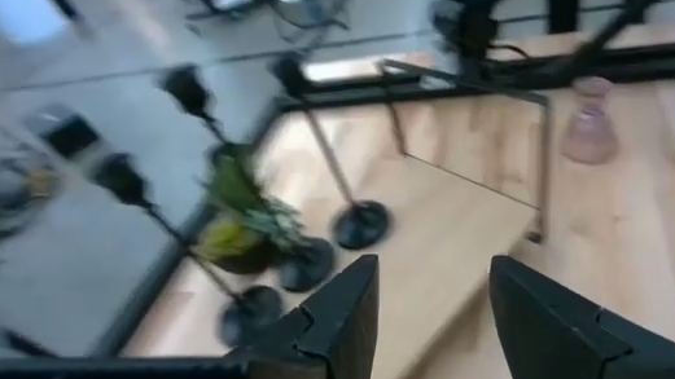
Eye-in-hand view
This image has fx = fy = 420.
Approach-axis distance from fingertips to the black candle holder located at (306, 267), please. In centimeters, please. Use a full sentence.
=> Measured along the approach axis, the fingertips are short of the black candle holder located at (306, 267) by 28.8 cm.
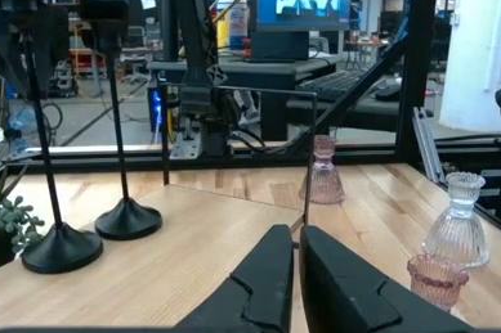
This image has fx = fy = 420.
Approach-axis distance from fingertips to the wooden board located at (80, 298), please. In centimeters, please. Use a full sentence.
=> Measured along the approach axis, the fingertips are short of the wooden board located at (80, 298) by 18.4 cm.
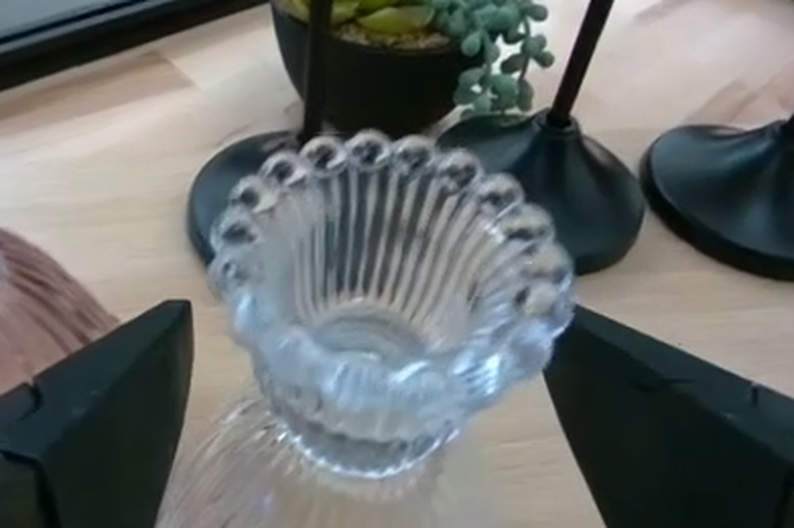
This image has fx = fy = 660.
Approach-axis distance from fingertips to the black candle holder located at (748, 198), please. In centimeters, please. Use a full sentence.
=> Measured along the approach axis, the fingertips are short of the black candle holder located at (748, 198) by 9.8 cm.
